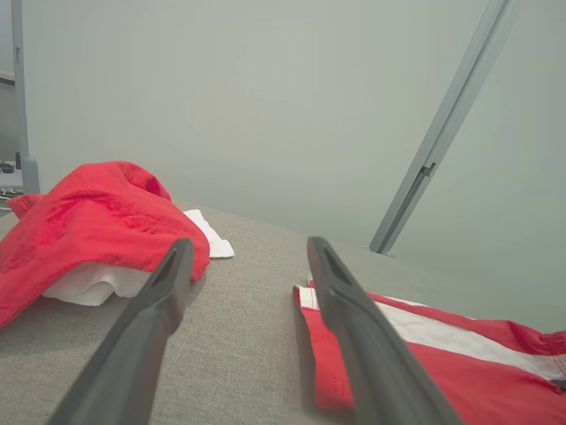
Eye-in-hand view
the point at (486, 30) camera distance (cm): 61.8
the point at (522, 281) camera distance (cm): 87.3
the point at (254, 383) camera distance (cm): 21.8
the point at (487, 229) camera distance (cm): 80.9
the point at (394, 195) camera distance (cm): 76.7
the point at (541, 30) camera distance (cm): 61.4
